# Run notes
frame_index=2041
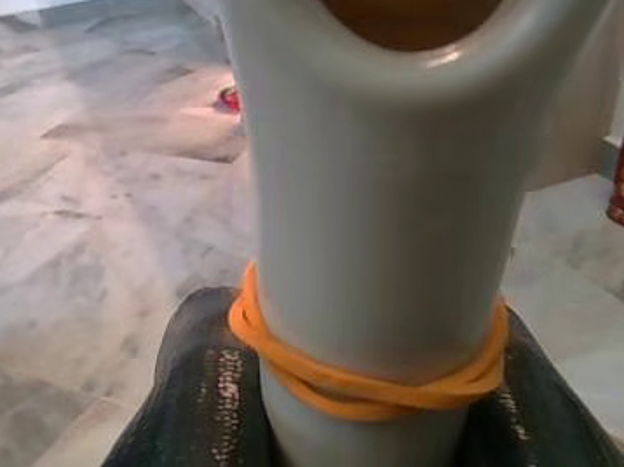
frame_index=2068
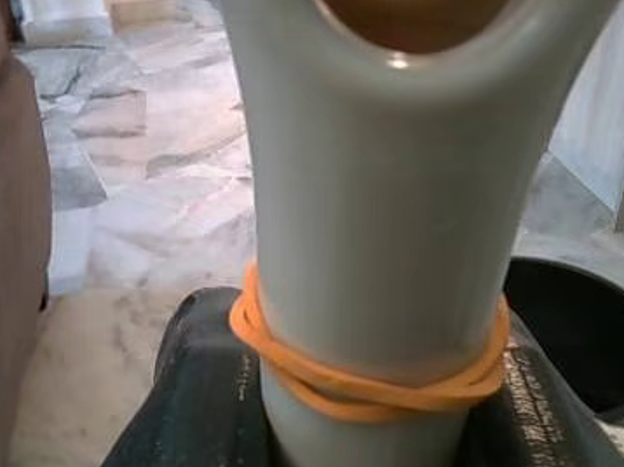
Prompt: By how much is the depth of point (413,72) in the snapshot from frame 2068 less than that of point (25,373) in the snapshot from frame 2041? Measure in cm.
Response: 110.6 centimetres

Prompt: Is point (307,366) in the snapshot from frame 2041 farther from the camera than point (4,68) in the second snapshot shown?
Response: Nope

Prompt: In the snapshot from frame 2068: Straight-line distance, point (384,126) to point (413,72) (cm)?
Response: Approximately 0.6 centimetres

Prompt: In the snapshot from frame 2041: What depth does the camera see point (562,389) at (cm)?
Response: Approximately 7.9 centimetres

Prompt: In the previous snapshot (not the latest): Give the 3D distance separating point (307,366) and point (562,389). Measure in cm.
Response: Approximately 3.5 centimetres

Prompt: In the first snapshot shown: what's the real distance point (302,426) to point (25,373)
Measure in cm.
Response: Approximately 123.3 centimetres

